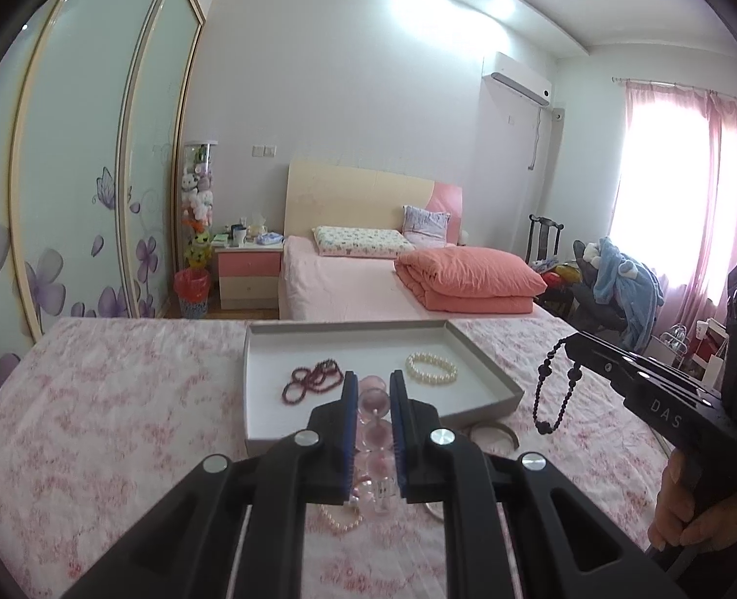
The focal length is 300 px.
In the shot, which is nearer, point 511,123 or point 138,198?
point 138,198

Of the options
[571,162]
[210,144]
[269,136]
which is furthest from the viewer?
[571,162]

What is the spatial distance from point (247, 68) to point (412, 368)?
237.7 centimetres

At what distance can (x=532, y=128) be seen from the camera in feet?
8.066

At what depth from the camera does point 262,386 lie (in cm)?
33.6

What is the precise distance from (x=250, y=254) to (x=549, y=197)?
9.800 ft

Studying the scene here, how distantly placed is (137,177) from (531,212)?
3.527 m

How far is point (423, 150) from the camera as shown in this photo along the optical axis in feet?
7.478

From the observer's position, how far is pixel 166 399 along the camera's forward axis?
0.278 metres

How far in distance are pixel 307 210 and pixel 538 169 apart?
2.486m

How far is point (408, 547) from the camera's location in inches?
6.98

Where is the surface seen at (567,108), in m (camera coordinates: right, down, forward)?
(2.139, -2.096, 2.215)

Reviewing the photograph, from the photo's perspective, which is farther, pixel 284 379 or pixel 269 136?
pixel 269 136

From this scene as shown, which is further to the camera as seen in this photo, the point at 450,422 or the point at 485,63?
the point at 485,63

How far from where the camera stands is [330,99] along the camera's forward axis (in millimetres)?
1900

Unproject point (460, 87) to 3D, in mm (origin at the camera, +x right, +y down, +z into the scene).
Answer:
(812, -1910, 2102)

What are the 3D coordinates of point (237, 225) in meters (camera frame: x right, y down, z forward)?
(-0.943, -0.533, 1.969)

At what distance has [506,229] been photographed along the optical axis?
2.867 meters

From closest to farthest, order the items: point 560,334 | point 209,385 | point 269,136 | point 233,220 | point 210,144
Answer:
point 209,385
point 560,334
point 210,144
point 269,136
point 233,220

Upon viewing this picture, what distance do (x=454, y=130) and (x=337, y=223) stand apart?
1.350 metres

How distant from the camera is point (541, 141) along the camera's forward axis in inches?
100.06

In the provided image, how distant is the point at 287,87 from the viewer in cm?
176.6

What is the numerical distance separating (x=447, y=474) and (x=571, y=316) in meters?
2.773
